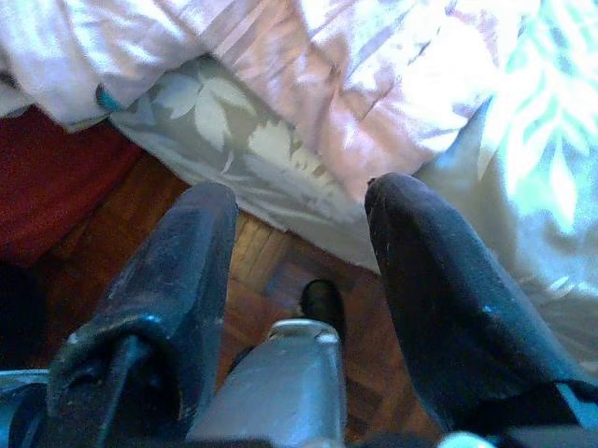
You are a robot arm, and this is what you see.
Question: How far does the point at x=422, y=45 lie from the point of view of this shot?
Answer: 19.9 centimetres

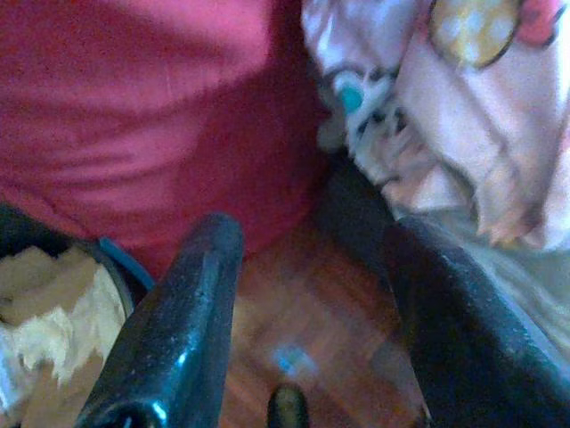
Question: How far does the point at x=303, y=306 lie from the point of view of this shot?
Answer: 64.8 centimetres

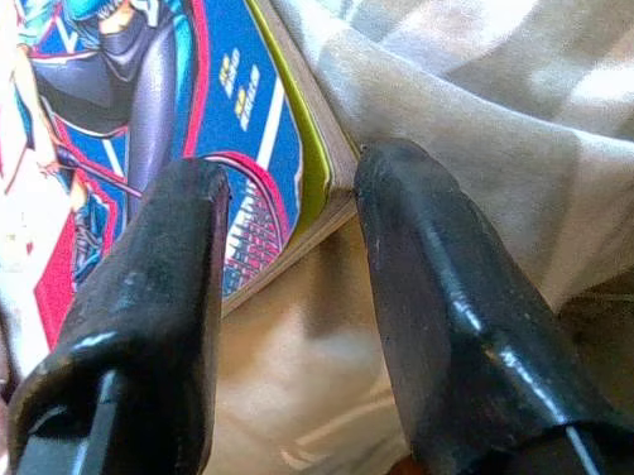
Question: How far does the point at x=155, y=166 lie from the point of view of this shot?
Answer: 13.6 centimetres

